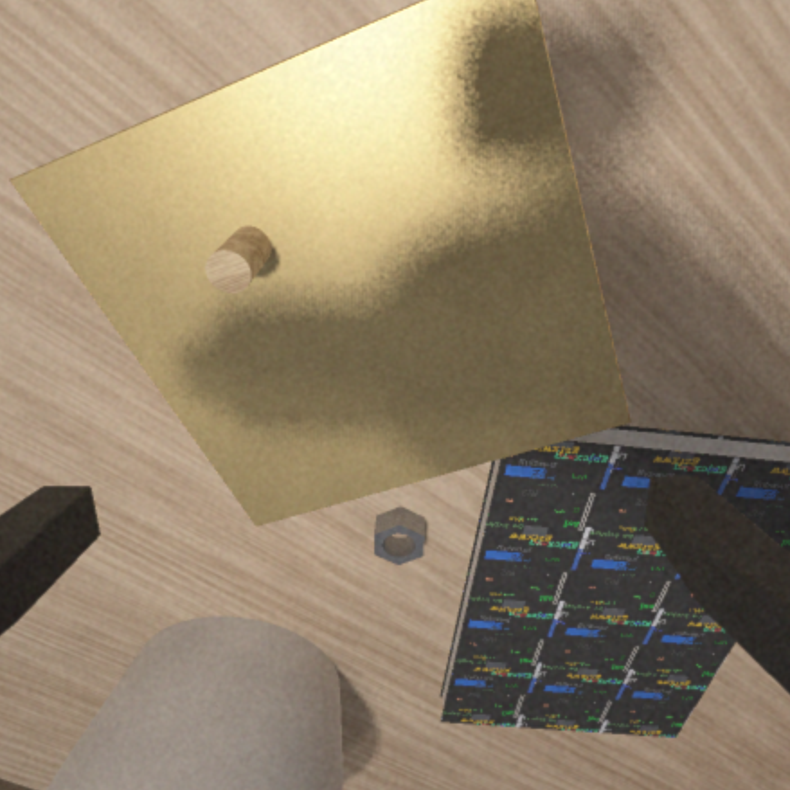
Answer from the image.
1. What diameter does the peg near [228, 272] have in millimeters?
12 mm
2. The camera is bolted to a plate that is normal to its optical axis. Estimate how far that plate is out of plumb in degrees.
57°
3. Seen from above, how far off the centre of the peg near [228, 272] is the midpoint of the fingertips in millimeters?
49 mm
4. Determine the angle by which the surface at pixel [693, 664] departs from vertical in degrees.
90°
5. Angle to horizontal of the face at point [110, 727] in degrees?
81°
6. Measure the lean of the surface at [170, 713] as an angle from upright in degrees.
8°
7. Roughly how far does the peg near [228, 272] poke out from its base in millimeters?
22 mm
